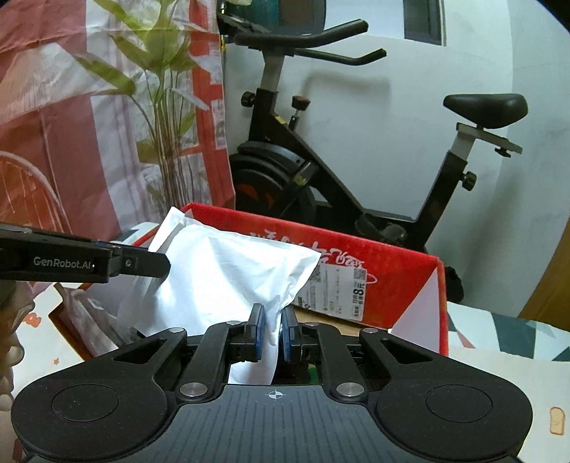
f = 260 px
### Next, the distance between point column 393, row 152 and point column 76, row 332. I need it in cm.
~102.0 centimeters

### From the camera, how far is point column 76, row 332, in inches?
~7.2 inches

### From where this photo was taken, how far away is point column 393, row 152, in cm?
~86.5 centimeters

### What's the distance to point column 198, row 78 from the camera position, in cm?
~55.5 centimeters

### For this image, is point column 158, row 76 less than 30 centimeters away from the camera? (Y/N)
N

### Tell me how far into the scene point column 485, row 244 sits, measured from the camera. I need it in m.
~0.761 meters

